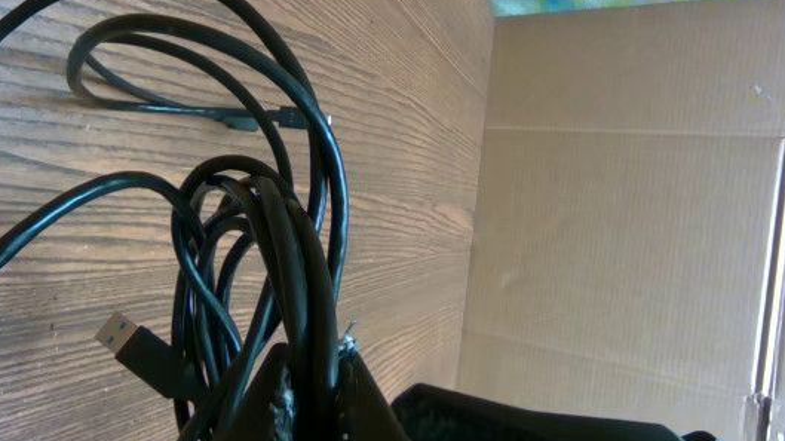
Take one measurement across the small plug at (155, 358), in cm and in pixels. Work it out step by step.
True size ≈ 1.4 cm
Endpoints: (141, 377), (166, 345)
Apparent size = √((166 − 141)² + (377 − 345)²) = 41 px
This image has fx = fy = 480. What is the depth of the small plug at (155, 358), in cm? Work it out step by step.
Distance = focal length × true size ÷ apparent size = 480 × 1.4 ÷ 41 = 16.4 cm
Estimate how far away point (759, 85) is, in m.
0.712
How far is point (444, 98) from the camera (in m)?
0.678
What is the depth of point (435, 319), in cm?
74.3
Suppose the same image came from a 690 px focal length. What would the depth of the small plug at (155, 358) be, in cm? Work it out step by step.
Distance = focal length × true size ÷ apparent size = 690 × 1.4 ÷ 41 = 23.6 cm
